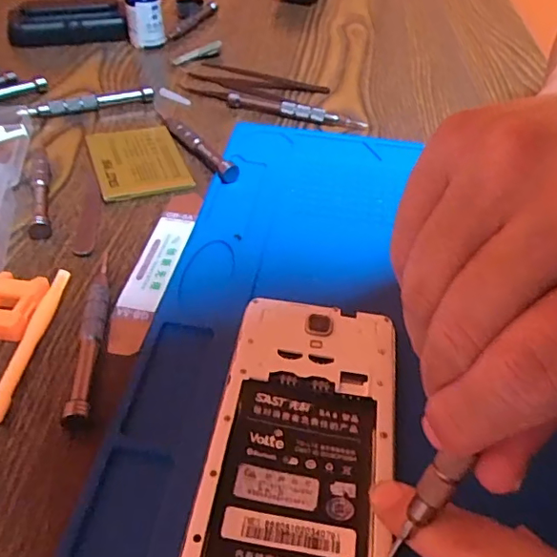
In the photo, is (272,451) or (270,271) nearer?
(272,451)

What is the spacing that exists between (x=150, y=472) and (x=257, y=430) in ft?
0.141

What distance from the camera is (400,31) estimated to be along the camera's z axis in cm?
54.4

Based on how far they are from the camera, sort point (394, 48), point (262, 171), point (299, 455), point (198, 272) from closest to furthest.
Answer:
1. point (299, 455)
2. point (198, 272)
3. point (262, 171)
4. point (394, 48)

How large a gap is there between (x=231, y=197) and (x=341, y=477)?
0.615 feet

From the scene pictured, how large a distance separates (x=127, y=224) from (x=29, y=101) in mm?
183

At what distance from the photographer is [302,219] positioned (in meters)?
0.325

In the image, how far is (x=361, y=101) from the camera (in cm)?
44.2

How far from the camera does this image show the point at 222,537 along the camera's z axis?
186 millimetres

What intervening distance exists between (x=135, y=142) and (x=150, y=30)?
17.7 cm

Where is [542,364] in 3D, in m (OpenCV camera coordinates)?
(0.060, 0.020, 0.125)

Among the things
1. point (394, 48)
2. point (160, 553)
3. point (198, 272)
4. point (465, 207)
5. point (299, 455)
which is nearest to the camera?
point (465, 207)

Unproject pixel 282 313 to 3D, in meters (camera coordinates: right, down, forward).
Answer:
(0.002, 0.016, 0.255)

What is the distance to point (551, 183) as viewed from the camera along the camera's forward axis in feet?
0.428

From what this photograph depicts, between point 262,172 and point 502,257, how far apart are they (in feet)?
0.788

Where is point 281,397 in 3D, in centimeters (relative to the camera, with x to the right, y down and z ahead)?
(0.1, 4.9, 22.6)

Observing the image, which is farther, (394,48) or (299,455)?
(394,48)

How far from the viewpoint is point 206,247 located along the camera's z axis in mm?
299

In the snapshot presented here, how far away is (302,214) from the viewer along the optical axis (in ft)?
1.076

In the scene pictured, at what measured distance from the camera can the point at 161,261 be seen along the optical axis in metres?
0.287

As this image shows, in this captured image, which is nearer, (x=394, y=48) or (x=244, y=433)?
(x=244, y=433)

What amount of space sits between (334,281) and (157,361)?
0.323 ft

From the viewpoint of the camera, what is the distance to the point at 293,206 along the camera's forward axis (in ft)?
1.093
